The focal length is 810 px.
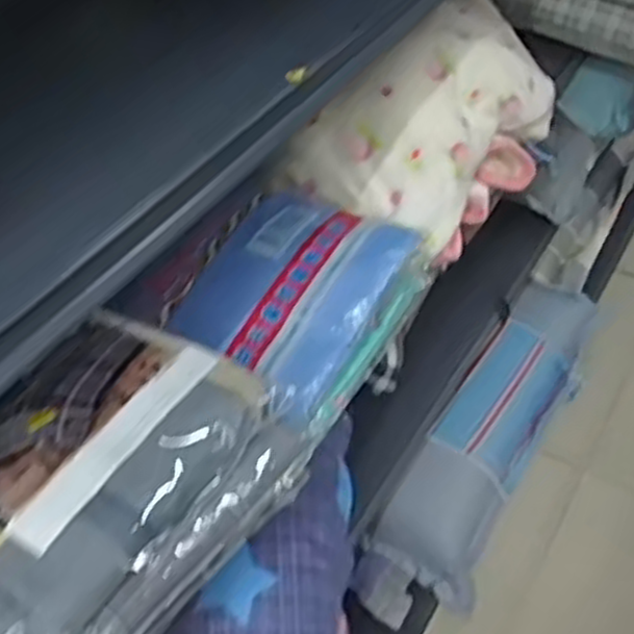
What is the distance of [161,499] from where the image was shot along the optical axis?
2.058 ft

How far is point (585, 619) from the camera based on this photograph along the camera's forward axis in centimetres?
186.1

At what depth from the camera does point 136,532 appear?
608 millimetres

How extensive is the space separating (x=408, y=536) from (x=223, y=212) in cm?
64.0

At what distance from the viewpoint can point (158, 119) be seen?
42.10 inches

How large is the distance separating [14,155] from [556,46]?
835 millimetres

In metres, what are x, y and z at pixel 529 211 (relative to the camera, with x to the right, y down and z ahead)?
(0.375, -0.186, 1.420)

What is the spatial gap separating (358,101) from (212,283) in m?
0.282

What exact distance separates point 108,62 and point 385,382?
0.571m

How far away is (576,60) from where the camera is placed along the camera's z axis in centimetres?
123.8

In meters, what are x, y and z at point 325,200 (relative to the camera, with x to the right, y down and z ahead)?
(0.010, -0.139, 0.958)

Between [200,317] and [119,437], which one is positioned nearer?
[119,437]

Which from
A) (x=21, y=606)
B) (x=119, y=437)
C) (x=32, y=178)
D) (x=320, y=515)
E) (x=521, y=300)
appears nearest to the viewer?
(x=21, y=606)

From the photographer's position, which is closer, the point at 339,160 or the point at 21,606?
the point at 21,606

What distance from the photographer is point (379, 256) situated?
0.877m

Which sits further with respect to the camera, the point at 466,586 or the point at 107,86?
the point at 466,586

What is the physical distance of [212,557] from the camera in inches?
26.14

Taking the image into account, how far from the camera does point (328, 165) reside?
947mm

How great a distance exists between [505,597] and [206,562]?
140.8 cm

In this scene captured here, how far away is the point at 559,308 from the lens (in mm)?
1588

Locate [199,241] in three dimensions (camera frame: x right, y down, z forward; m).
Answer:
(-0.127, -0.083, 0.878)

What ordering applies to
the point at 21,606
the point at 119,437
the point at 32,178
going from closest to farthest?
the point at 21,606 → the point at 119,437 → the point at 32,178

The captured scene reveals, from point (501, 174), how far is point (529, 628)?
1233 millimetres
